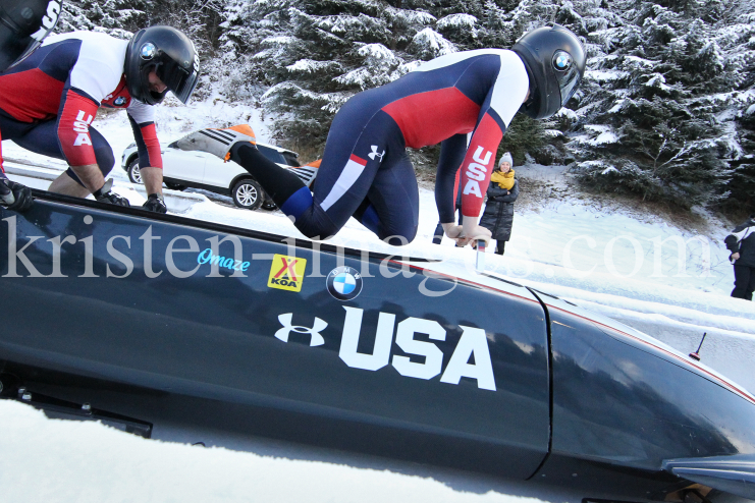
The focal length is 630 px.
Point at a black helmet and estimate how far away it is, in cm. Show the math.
Position in the image: (550, 68)
Edge pixels: (545, 118), (554, 24)
Span in the image = sqrt((554 - 545)**2 + (118 - 24)**2) = 94 px
Physical span ~ 28.0 cm
Depth = focal length * physical span / span in the image = 630 * 28.0 / 94 = 187.7 cm
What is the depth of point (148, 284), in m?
1.355
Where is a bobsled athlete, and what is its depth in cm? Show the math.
Position in the image: (422, 122)
Edge pixels: (284, 211), (584, 55)
Span in the image = sqrt((584 - 284)**2 + (211 - 55)**2) = 338 px
Physical span ~ 101.6 cm
Depth = focal length * physical span / span in the image = 630 * 101.6 / 338 = 189.4 cm
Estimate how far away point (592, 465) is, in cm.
139.0
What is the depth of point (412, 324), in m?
1.379
